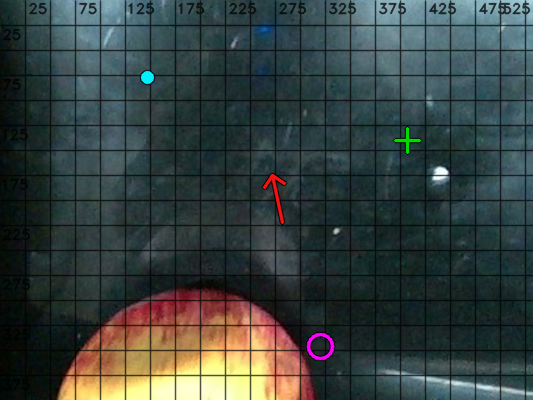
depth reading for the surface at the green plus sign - 17.5 cm
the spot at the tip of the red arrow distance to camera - 17.9 cm
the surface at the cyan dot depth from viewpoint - 17.3 cm
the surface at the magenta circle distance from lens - 19.3 cm
